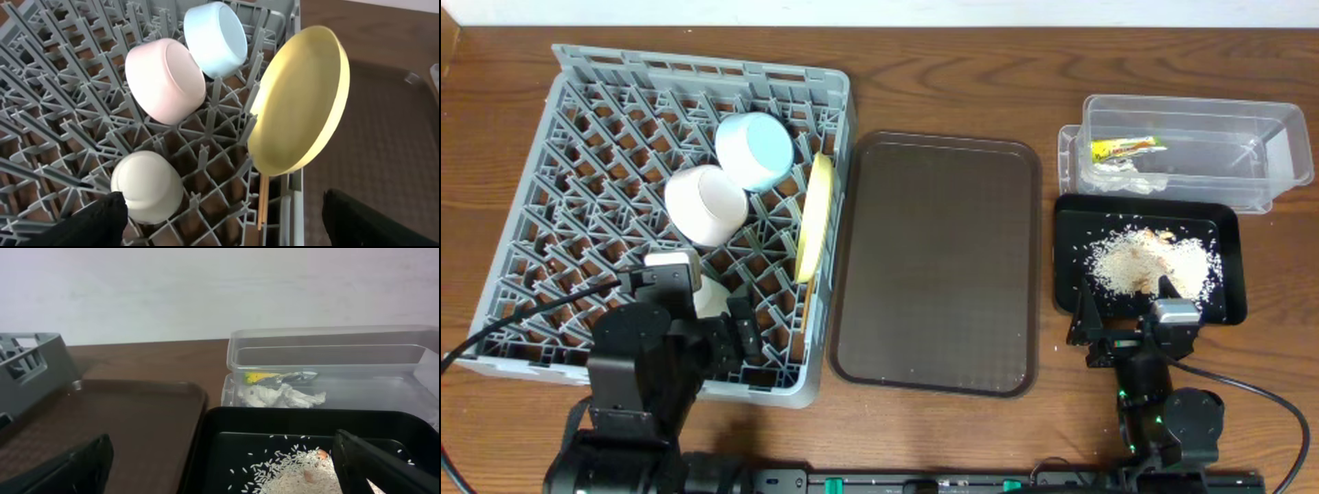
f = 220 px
<question>How far do I shift left or right to line up with the white tissue at (x=285, y=396)?</question>
<answer>93 mm right</answer>
